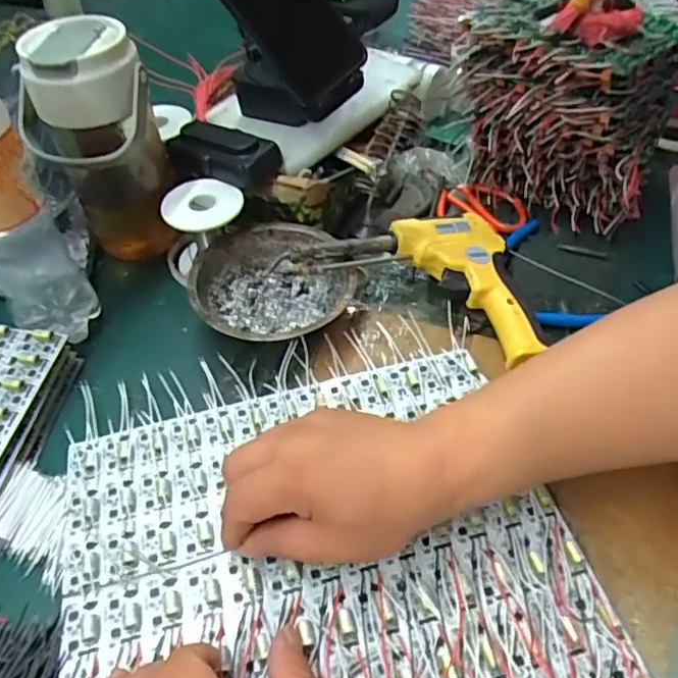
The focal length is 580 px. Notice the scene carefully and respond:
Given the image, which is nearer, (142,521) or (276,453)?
(276,453)

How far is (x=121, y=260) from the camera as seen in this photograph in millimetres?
509

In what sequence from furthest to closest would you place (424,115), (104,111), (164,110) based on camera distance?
(424,115) > (164,110) > (104,111)

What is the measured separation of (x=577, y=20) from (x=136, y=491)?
1.521ft

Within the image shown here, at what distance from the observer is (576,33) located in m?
0.439

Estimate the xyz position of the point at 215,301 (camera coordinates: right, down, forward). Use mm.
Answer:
(-99, -30, 462)

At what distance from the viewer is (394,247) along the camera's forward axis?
469 mm

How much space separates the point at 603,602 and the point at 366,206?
1.138 ft

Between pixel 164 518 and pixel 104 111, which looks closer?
pixel 164 518

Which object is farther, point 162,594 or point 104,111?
point 104,111

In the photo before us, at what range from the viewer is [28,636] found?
1.046 feet

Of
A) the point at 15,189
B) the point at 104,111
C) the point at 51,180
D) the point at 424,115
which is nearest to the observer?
the point at 15,189

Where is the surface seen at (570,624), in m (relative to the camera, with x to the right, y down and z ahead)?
(0.122, 0.150, 0.312)

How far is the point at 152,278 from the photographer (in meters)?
0.501

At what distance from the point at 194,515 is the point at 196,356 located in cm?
12.2

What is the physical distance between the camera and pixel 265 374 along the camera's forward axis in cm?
43.1

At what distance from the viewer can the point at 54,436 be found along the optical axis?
39.9 centimetres

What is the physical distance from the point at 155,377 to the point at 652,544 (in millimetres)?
339

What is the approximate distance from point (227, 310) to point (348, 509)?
224 millimetres

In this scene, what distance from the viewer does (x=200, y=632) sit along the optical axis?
319mm

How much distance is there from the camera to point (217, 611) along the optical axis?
32.5 cm

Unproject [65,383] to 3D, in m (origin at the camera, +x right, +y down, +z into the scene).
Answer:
(-0.206, 0.034, 0.434)

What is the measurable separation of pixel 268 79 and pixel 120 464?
33.2 cm
